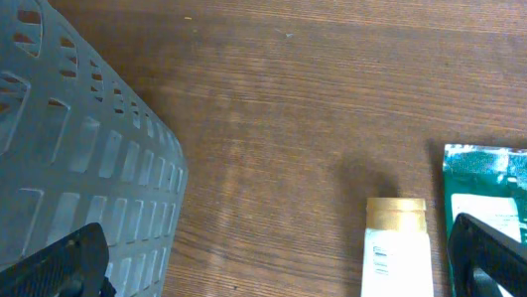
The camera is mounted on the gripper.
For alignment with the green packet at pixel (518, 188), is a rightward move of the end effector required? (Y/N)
Y

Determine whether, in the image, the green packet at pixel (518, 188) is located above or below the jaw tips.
above

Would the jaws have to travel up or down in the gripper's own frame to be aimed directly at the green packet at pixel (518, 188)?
down

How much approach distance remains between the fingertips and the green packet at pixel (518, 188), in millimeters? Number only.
156

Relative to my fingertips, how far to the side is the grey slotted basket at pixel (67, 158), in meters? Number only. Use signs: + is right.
-0.092

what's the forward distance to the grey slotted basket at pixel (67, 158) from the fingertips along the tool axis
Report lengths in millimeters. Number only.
54

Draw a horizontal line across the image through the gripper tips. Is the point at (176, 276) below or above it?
below

